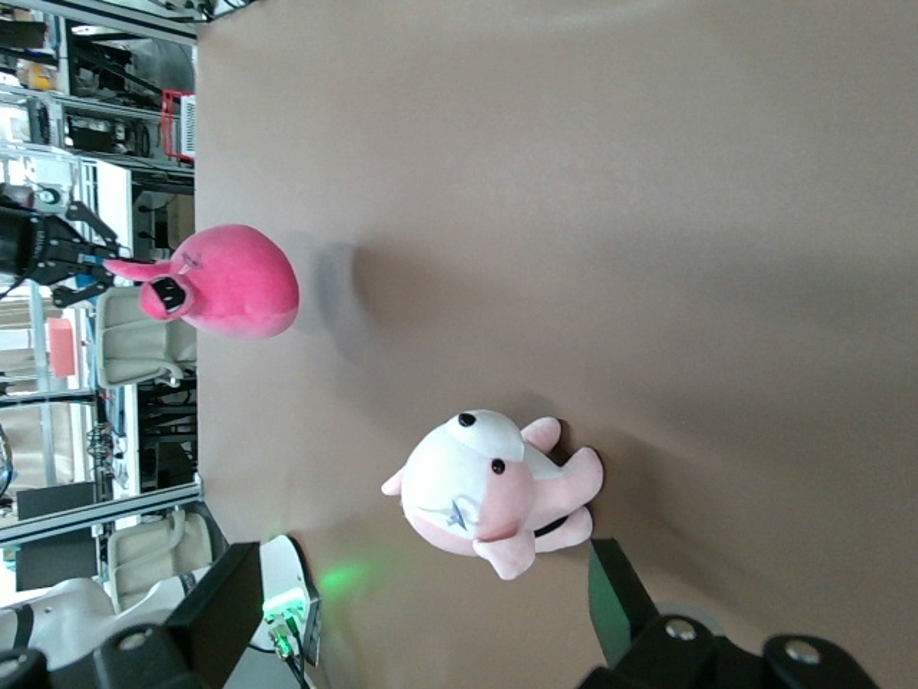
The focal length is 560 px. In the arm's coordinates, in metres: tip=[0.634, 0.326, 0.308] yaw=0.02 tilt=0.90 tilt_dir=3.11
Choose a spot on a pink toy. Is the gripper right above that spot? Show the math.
Pink toy: at (482, 494)
Spot straight below the gripper: (811, 410)
Gap right in the picture: about -0.162 m
Gap up in the picture: about -0.065 m
Picture right, in the arm's axes = (cos(yaw), sin(yaw)) = (cos(0.02), sin(0.02)) = (1.000, 0.020)
Picture up, in the arm's axes = (-sin(yaw), cos(yaw)) = (-0.020, 1.000)
Move = gap right * picture right + gap up * picture up = -0.162 * (1.000, 0.020) + (-0.065) * (-0.020, 1.000) = (-0.161, -0.068) m
New position = tip + move = (0.634, 0.326) + (-0.161, -0.068) = (0.473, 0.258) m
Length of the move = sqrt((-0.161)^2 + (-0.068)^2) = 0.175 m
Lined up (within 0.02 m)? 0.175 >= 0.02, so no
